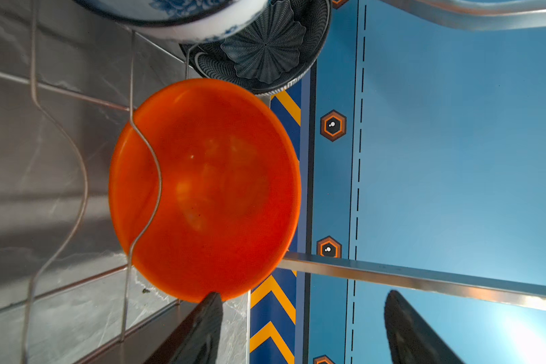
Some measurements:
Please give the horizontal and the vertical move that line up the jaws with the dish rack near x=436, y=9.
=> Right by 4.1 in, up by 4.6 in
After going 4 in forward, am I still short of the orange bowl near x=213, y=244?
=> No
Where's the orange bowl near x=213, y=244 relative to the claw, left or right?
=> Left
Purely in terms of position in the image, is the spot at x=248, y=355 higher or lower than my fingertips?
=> Lower
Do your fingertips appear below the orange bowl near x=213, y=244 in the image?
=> Yes
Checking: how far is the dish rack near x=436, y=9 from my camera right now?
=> 7.2 in
